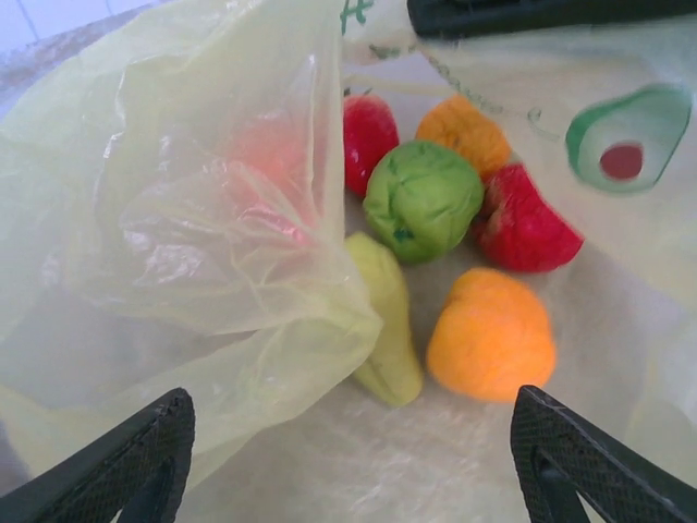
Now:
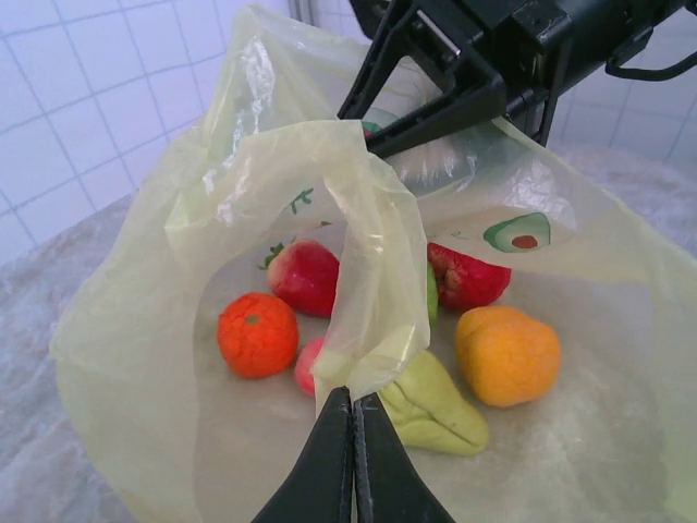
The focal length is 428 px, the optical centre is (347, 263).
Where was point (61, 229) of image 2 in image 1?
[69, 27]
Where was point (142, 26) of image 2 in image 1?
out of view
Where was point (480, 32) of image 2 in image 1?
out of view
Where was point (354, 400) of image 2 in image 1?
on the gripper
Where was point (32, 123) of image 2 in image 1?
out of view
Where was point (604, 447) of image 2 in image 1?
hidden
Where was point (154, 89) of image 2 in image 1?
out of view
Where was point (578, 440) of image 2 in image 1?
hidden
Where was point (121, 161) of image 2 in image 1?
out of view
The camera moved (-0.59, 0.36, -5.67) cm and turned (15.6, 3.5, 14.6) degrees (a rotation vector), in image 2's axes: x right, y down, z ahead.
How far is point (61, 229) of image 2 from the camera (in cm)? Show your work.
Same point in image 1: (69, 27)
Lens distortion: small
Without the rotation = (69, 27) rotated by (-15.6, -3.5, -14.6) degrees = (21, 229)
Disparity in x = 21 − 61 = -40 px
Pixels from centre = 21 − 347 = -326 px
Depth = (focal length × move right − pixels from centre × move ahead) ÷ disparity = (428 × (-0.59) − (-326) × (-5.67)) ÷ (-40) = (-252.52 − 1848.42) ÷ (-40) = -2100.94 ÷ (-40) = 52.5 cm
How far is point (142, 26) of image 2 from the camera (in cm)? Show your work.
Same point in image 1: out of view, so can't triangulate
Depth by eye ≈ 52.7 cm
